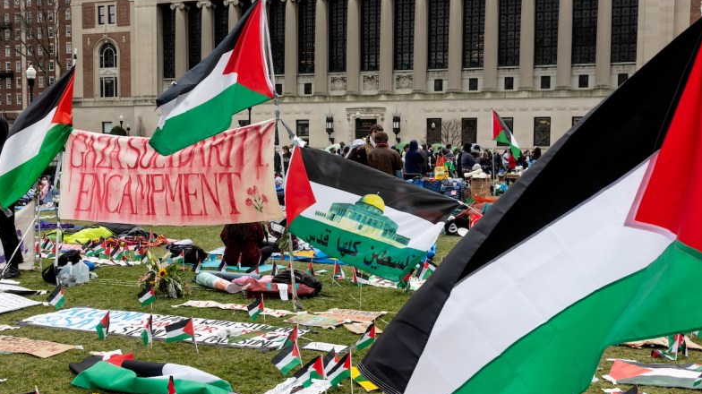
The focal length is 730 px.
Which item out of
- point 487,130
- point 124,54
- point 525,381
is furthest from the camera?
point 124,54

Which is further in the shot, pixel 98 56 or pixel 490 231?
pixel 98 56

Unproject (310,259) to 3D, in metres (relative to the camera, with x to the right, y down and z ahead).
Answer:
(-0.80, 1.22, 14.34)

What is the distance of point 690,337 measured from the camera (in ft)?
28.7

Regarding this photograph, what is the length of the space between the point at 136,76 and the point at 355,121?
74.3 feet

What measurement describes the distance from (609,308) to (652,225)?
0.46 metres

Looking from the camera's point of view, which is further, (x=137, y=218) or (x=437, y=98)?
(x=437, y=98)

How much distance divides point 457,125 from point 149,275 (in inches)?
1945

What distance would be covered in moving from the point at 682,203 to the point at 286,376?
4562mm

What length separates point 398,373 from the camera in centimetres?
339

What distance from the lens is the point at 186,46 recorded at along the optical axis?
6732 centimetres

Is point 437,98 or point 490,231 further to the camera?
point 437,98

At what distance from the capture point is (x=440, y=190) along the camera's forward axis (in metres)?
20.7

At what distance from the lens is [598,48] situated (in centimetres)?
5490

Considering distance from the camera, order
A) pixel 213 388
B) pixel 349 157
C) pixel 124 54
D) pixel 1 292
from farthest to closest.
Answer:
pixel 124 54 > pixel 349 157 > pixel 1 292 > pixel 213 388

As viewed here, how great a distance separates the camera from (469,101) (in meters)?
58.7

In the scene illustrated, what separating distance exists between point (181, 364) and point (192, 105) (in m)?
3.28

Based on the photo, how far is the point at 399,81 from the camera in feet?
202

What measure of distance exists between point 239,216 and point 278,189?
9.21 m

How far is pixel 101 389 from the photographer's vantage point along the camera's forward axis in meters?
6.76

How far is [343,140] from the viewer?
61.9m

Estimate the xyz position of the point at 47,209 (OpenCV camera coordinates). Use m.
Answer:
(-10.07, 0.40, 24.28)

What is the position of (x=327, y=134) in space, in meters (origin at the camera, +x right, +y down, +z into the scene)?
(-2.05, -5.37, 63.21)
